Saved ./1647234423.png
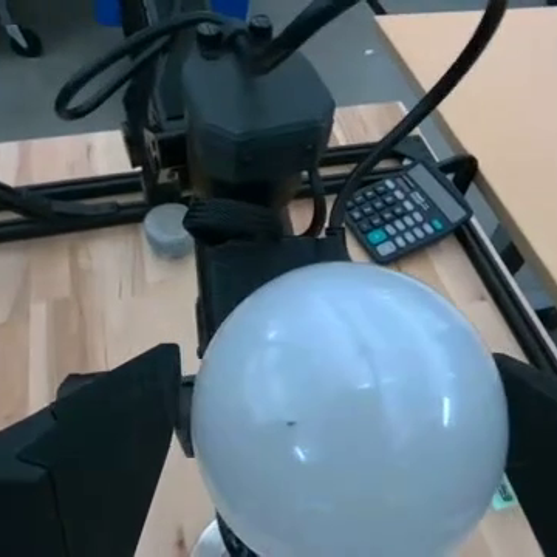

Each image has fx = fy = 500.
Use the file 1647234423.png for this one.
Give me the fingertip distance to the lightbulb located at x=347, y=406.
It measures 0.025 metres.
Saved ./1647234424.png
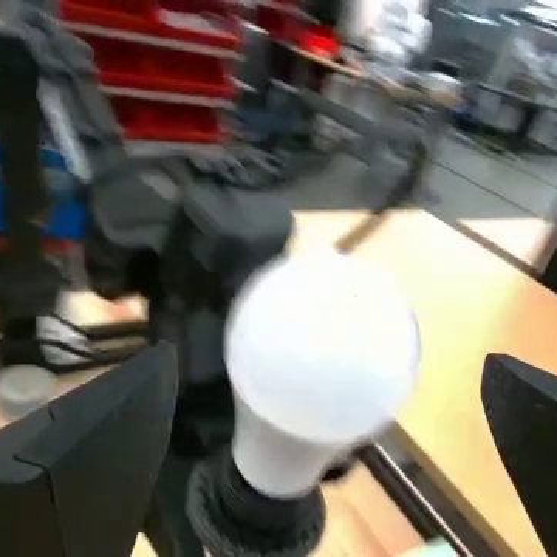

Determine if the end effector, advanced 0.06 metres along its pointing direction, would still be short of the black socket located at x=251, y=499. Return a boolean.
False
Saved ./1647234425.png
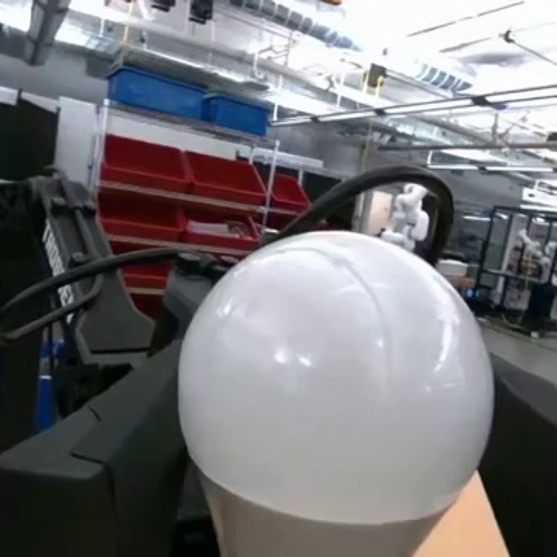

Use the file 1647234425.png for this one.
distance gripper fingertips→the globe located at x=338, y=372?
Around 0.035 metres to the globe located at x=338, y=372.
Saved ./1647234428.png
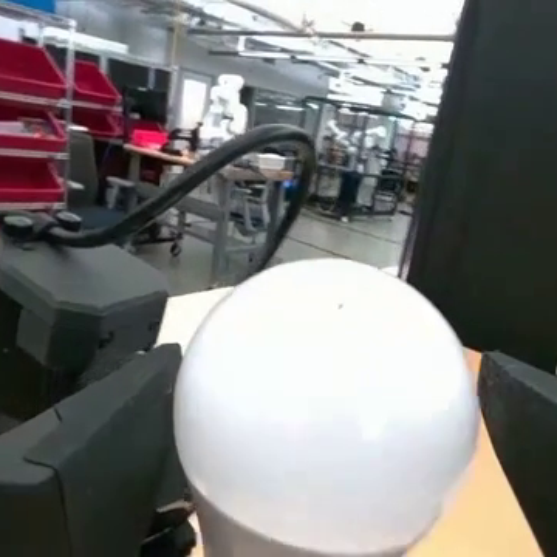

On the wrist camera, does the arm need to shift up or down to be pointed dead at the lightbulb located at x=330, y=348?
Head up to aim at the lightbulb located at x=330, y=348.
